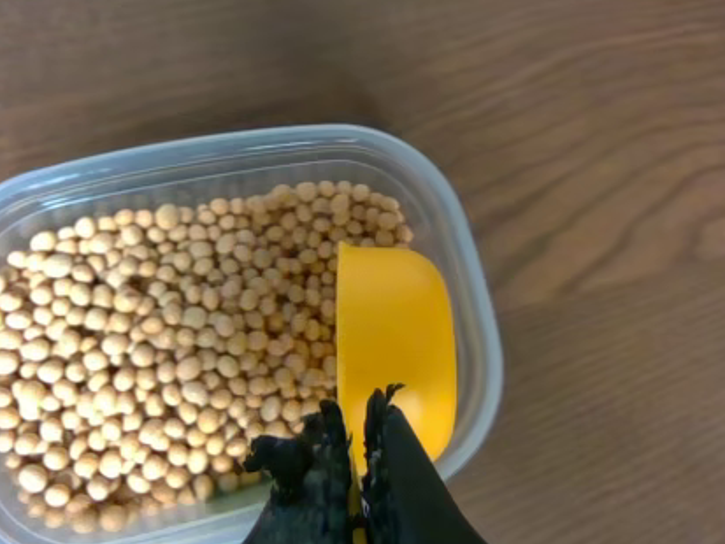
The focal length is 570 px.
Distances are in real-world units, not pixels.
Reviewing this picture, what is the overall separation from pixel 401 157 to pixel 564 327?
0.13 m

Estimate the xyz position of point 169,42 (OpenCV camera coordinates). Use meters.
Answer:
(-0.088, -0.104, 0.251)

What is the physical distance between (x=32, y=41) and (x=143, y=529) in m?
0.21

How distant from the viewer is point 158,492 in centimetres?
16.6

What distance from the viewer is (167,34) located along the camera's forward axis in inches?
9.89

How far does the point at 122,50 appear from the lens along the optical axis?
9.66 inches

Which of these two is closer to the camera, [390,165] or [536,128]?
[390,165]

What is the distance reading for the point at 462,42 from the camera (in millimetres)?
288

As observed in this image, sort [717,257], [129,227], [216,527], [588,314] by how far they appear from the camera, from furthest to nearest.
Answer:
[717,257]
[588,314]
[129,227]
[216,527]

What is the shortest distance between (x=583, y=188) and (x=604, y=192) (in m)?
0.01

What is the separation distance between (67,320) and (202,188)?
0.06m

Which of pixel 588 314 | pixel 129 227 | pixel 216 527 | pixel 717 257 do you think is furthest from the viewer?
pixel 717 257

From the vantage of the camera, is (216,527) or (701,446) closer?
(216,527)

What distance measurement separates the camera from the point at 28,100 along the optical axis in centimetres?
23.2

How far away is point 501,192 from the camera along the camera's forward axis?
0.908 ft

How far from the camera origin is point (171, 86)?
0.812 feet

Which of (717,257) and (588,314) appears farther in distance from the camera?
(717,257)

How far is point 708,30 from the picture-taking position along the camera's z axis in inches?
12.89

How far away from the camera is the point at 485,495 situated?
0.815 ft

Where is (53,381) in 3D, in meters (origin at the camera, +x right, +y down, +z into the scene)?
(-0.090, 0.032, 0.163)

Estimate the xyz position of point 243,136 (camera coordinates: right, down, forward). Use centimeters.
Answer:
(-3.7, -4.2, 17.4)

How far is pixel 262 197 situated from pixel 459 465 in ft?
0.35

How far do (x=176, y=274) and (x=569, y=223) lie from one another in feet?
0.63
